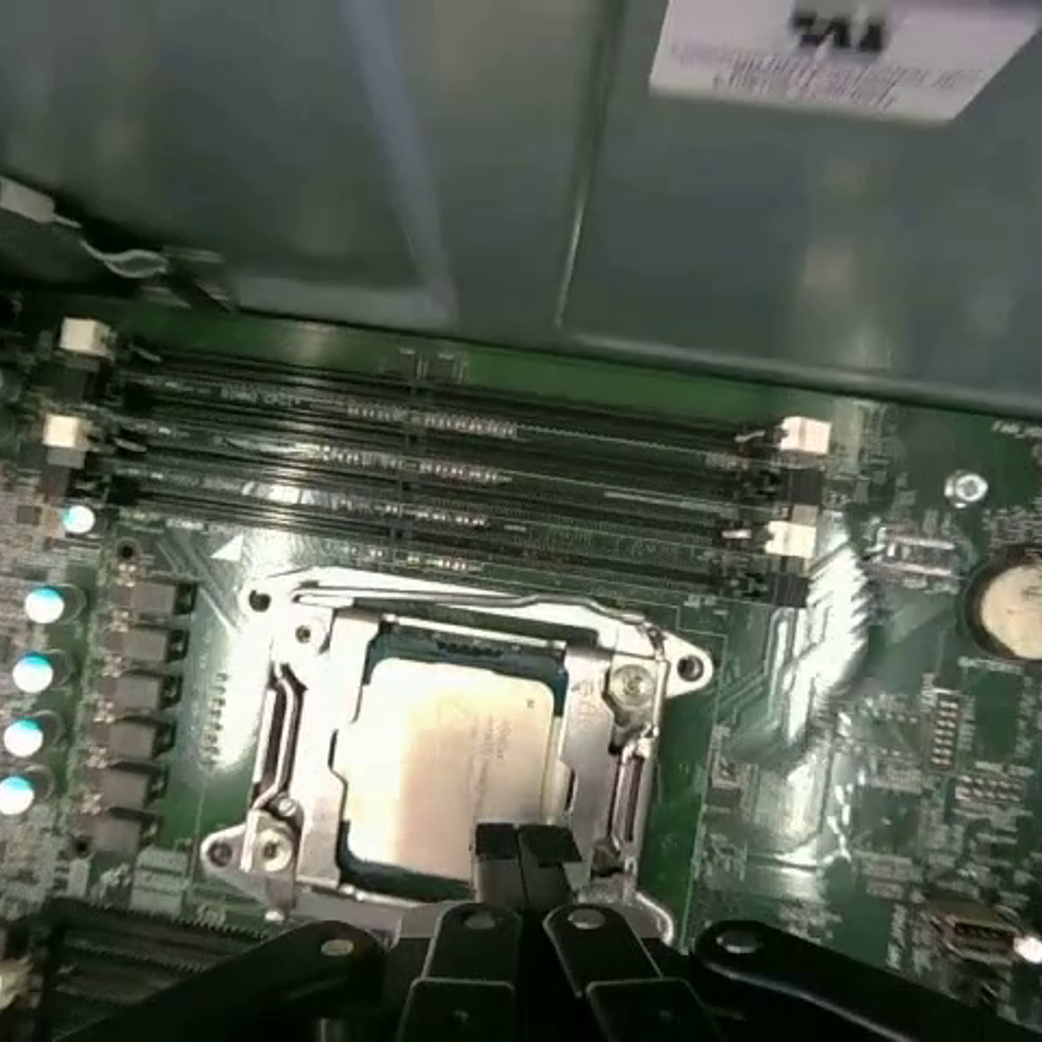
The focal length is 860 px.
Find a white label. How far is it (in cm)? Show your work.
Position in the image: (910, 64)
Endpoints: (657, 54), (1004, 66)
Span in the image = sqrt((1004 - 657)^2 + (66 - 54)^2) = 347 px
Real span ≈ 3.1 cm
Depth = focal length * real span / span in the image = 860 * 3.1 / 347 = 7.7 cm
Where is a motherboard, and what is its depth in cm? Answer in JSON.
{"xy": [57, 509], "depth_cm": 19.6}
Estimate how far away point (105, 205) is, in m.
0.156
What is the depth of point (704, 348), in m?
0.181
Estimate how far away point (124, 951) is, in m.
0.188
